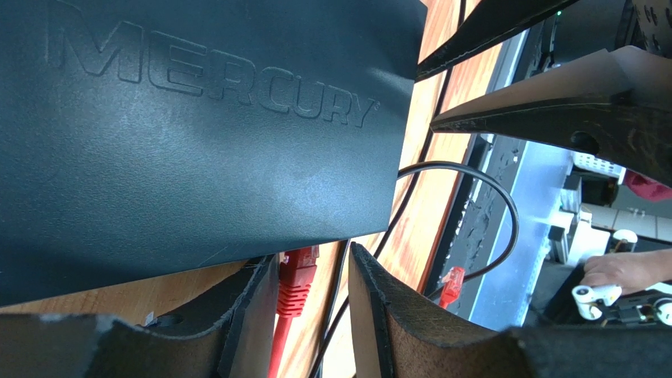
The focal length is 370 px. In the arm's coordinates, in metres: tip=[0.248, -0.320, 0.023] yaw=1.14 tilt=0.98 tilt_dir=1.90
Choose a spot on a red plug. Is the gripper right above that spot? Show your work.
Red plug: at (298, 273)
Spot straight below the gripper: (313, 254)
Offset right in the picture: about -0.010 m
Offset up in the picture: about -0.006 m
Picture right, in the arm's axes = (cos(yaw), sin(yaw)) = (cos(1.14), sin(1.14)) = (0.418, 0.909)
Picture up, in the arm's axes = (-sin(yaw), cos(yaw)) = (-0.909, 0.418)
Move = offset right * picture right + offset up * picture up = -0.010 * (0.418, 0.909) + (-0.006) * (-0.909, 0.418) = (0.001, -0.012) m
Target = tip + move = (0.248, -0.320) + (0.001, -0.012) = (0.249, -0.332) m
Distance to move = sqrt(0.001^2 + (-0.012)^2) = 0.012 m
Lined up (within 0.02 m)? 0.012 < 0.02, so yes
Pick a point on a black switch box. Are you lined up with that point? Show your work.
Black switch box: at (160, 144)
Spot straight below the gripper: (313, 254)
Offset right in the picture: about -0.064 m
Offset up in the picture: about 0.049 m
Picture right, in the arm's axes = (cos(yaw), sin(yaw)) = (cos(1.14), sin(1.14)) = (0.418, 0.909)
Picture up, in the arm's axes = (-sin(yaw), cos(yaw)) = (-0.909, 0.418)
Move = offset right * picture right + offset up * picture up = -0.064 * (0.418, 0.909) + 0.049 * (-0.909, 0.418) = (-0.071, -0.038) m
Target = tip + move = (0.248, -0.320) + (-0.071, -0.038) = (0.177, -0.358) m
Distance to move = sqrt((-0.071)^2 + (-0.038)^2) = 0.081 m
Lined up (within 0.02 m)? 0.081 >= 0.02, so no
